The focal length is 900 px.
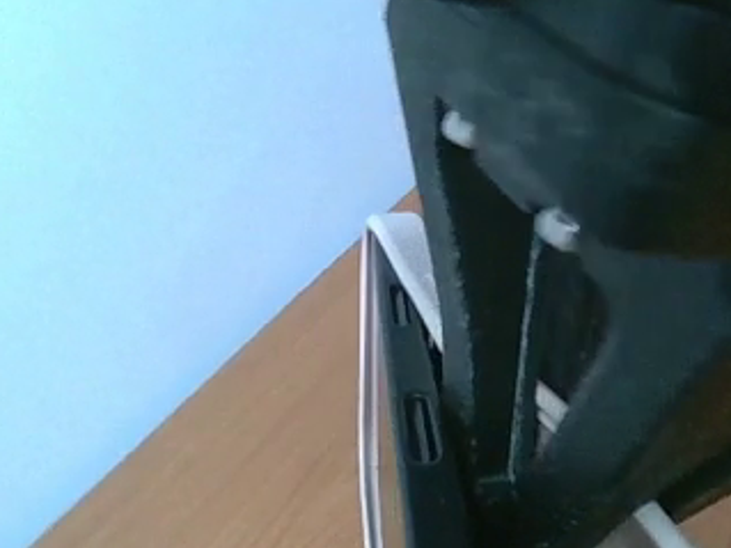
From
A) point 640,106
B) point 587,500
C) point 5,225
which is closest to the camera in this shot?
point 640,106

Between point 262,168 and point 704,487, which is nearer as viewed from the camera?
point 704,487

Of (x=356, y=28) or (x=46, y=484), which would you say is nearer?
(x=46, y=484)

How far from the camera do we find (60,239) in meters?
0.55

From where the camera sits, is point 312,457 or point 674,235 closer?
point 674,235

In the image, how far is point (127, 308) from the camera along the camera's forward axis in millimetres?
571

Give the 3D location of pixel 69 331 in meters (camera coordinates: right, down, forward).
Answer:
(-0.177, 0.035, 0.555)

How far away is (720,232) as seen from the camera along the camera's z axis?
0.204ft

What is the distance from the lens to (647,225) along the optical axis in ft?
0.20

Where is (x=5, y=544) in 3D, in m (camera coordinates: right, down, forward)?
(-0.219, 0.165, 0.553)

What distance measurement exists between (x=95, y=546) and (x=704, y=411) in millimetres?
480

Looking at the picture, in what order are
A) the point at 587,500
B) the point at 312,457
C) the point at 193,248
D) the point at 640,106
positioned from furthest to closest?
the point at 193,248 > the point at 312,457 > the point at 587,500 > the point at 640,106

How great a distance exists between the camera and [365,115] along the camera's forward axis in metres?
0.64

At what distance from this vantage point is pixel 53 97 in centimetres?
53.4

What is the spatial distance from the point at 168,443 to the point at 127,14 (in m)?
0.25

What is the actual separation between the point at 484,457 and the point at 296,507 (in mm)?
333

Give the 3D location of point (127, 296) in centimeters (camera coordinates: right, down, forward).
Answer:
(-14.6, 1.5, 57.1)

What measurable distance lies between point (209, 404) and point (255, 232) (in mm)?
120

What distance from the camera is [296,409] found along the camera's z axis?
0.50 meters

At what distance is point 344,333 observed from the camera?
536mm

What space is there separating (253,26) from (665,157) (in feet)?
1.83

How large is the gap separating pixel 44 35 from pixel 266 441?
0.26 m

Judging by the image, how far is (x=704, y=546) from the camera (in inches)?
11.17
